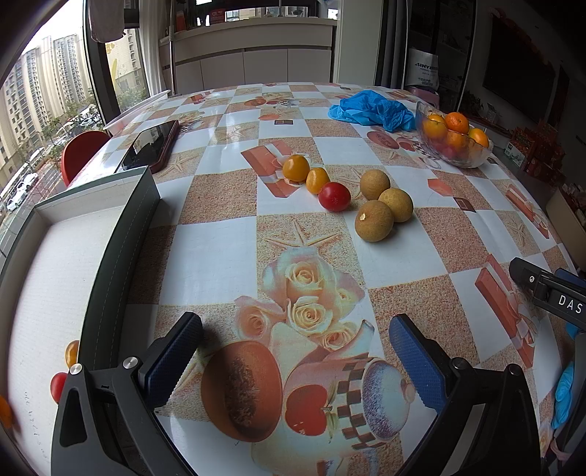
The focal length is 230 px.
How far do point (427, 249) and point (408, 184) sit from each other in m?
0.079

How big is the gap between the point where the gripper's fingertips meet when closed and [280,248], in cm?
3.9

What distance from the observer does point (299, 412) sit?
87mm

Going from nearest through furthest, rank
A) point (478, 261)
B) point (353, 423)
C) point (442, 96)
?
point (353, 423) → point (478, 261) → point (442, 96)

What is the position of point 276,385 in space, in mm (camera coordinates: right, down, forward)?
(-9, 65, 95)

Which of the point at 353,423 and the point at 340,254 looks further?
the point at 340,254

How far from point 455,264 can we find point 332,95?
41.7 cm

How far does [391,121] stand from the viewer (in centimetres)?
27.0

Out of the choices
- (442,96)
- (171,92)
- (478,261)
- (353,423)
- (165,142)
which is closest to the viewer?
(353,423)

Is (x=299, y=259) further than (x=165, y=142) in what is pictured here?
No

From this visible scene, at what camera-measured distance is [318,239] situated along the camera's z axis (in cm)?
14.9

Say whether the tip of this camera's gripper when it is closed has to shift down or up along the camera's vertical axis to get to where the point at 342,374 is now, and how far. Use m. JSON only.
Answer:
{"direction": "down", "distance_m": 0.027}

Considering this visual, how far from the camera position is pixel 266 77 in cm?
116.8

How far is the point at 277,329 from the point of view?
11.3cm

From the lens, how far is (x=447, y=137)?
7.89 inches

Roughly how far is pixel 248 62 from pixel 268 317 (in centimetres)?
158.9

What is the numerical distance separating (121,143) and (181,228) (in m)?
0.303

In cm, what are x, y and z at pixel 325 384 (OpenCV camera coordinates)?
(1.5, 6.5, 9.5)

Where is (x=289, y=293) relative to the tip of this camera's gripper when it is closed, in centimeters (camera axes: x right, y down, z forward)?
(-0.3, -1.1, -0.5)

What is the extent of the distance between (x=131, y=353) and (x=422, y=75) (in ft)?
6.235

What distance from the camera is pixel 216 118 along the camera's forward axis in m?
0.300

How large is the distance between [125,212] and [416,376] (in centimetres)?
18.7

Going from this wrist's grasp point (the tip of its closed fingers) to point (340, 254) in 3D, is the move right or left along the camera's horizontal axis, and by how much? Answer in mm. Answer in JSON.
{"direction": "right", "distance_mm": 29}

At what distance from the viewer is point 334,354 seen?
0.105m

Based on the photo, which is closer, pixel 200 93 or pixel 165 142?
pixel 165 142

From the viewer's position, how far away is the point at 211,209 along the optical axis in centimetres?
16.8

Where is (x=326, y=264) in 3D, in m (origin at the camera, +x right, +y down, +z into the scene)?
(0.019, 0.009, 0.137)
